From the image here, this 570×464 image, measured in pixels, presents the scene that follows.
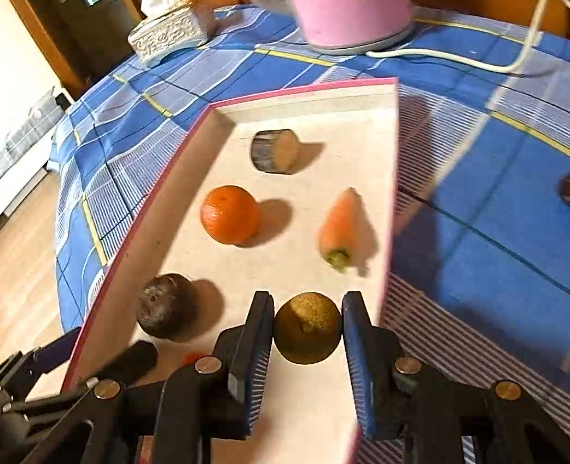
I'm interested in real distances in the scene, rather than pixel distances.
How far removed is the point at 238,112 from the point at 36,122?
2.28 m

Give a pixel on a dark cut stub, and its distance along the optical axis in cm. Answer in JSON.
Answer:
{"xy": [275, 152], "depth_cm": 24.0}

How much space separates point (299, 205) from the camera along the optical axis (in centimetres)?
23.4

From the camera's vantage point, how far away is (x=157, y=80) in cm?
55.4

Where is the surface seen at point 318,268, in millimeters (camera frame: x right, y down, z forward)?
(19, 21, 198)

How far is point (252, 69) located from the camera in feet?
1.34

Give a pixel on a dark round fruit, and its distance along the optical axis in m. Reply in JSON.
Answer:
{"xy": [166, 305], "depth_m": 0.190}

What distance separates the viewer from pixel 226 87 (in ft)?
1.33

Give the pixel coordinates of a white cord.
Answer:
(533, 36)

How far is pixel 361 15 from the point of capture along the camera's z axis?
300 millimetres

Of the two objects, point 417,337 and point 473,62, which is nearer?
point 417,337

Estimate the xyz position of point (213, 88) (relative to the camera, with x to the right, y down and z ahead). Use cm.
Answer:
(-10.0, -19.3, 42.1)

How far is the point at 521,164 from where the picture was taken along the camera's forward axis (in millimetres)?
191

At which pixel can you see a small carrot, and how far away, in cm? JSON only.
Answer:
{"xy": [341, 228], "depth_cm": 18.8}

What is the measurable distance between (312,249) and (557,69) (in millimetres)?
309

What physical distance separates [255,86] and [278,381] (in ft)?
1.08

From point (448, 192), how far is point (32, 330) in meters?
1.59

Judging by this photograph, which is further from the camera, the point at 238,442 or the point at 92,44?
the point at 92,44

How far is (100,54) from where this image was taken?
3366mm

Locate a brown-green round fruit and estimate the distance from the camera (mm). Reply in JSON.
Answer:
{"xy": [308, 335], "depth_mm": 106}

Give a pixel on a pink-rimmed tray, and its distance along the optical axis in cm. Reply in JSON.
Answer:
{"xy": [148, 223], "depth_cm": 25.5}

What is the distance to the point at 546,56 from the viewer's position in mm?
240

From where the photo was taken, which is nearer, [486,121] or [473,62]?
[486,121]
